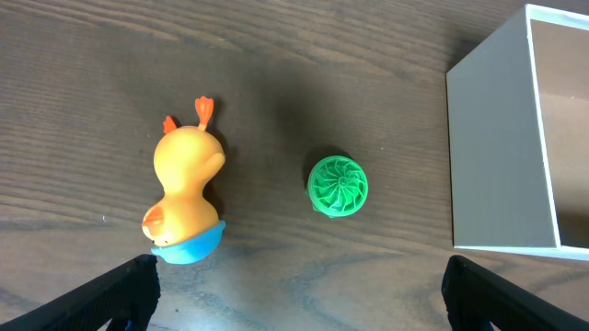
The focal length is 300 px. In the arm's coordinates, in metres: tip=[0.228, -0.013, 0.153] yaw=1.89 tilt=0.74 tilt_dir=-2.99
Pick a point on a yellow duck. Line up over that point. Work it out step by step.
Yellow duck: at (182, 226)
Spot straight below the gripper: (264, 258)
Offset right in the picture ≈ -0.059 m
Offset up in the picture ≈ 0.022 m
Picture right, in the arm's axes = (cos(yaw), sin(yaw)) = (cos(1.89), sin(1.89)) = (-0.314, 0.949)
Picture up, in the arm's axes = (-sin(yaw), cos(yaw)) = (-0.949, -0.314)
Move = offset right · picture right + offset up · picture up = -0.059 · (-0.314, 0.949) + 0.022 · (-0.949, -0.314) = (-0.002, -0.063) m
New position = tip + move = (0.228, -0.013) + (-0.002, -0.063) = (0.226, -0.076) m
Length of the move = √((-0.002)² + (-0.063)²) = 0.063 m
Lined up before the move (within 0.02 m)? 0.063 ≥ 0.02, so no
